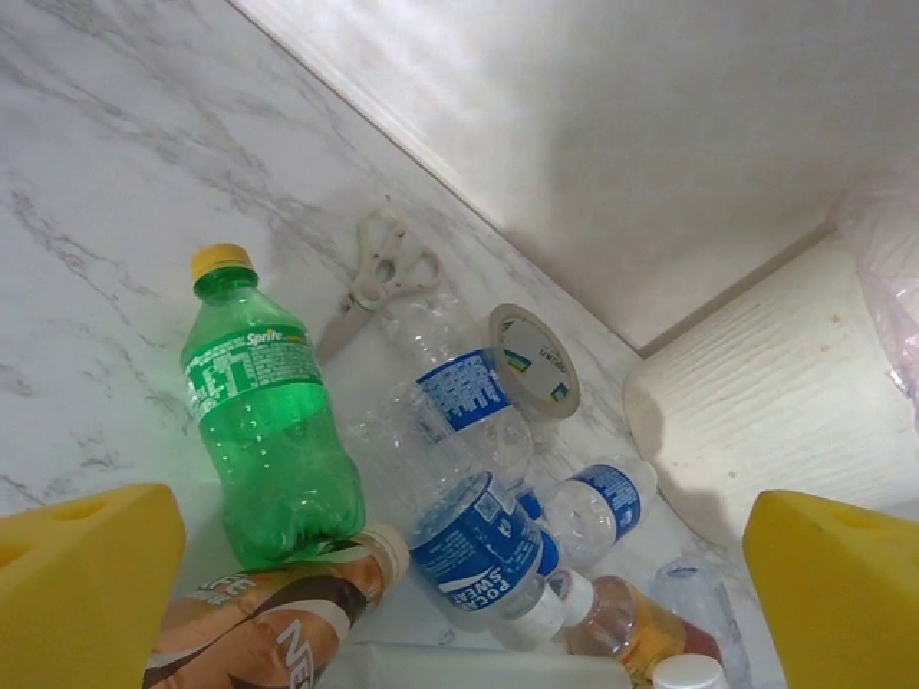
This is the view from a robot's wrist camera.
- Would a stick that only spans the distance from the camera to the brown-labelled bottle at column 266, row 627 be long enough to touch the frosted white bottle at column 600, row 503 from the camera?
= no
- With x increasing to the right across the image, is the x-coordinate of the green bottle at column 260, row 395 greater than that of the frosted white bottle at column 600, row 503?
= no
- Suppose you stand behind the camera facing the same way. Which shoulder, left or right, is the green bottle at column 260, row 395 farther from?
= right
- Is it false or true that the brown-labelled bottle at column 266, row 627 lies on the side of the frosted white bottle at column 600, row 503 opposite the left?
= false
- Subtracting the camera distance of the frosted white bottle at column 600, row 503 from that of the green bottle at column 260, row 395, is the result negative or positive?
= negative
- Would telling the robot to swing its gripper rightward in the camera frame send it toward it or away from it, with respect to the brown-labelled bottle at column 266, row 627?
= away from it
